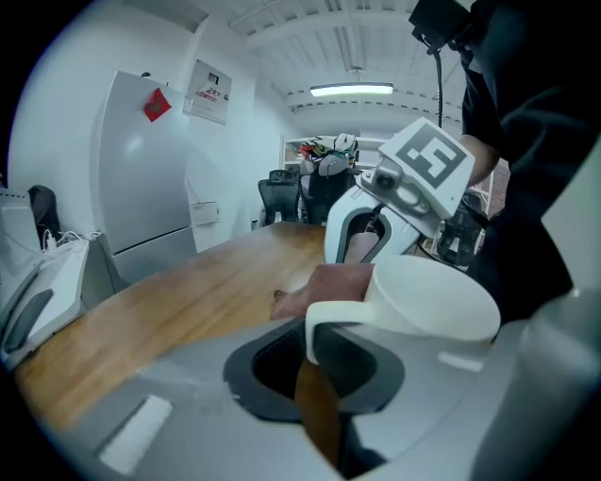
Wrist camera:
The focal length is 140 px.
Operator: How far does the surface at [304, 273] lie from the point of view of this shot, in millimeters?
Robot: ~258 millimeters
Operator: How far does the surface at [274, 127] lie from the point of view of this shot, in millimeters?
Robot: ~1946 millimeters
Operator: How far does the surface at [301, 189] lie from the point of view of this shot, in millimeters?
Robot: ~1107 millimeters
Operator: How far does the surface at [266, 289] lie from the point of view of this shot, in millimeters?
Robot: ~212 millimeters
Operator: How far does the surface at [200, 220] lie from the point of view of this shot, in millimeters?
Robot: ~1137 millimeters
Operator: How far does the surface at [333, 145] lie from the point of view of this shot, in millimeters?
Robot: ~613 millimeters
